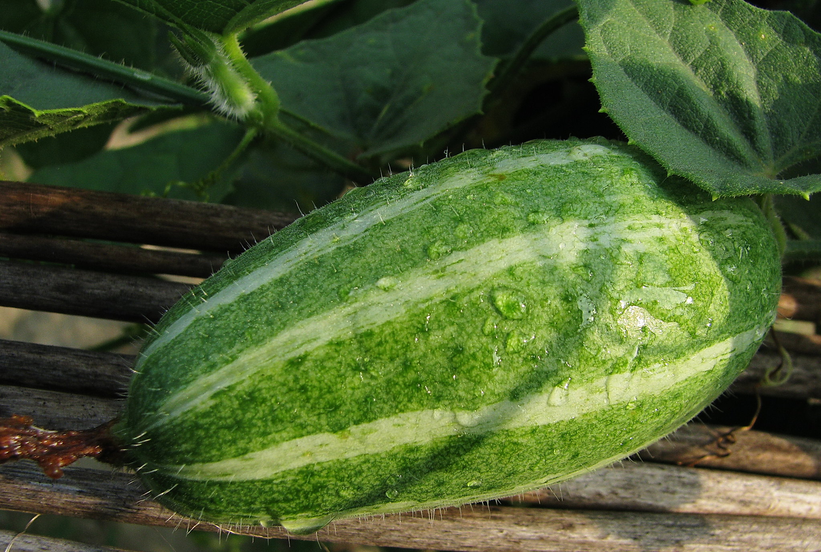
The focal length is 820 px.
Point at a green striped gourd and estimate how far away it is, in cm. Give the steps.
Location: (452, 337)
Edges: (122, 435), (773, 243)
Span in the image = √((773 − 122)² + (435 − 243)²) = 679 px
Physical span ≈ 8.8 cm
Depth = focal length × physical span / span in the image = 820 × 8.8 / 679 = 10.6 cm
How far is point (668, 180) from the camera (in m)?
0.116
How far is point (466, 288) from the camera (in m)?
0.104
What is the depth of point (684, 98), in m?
0.124
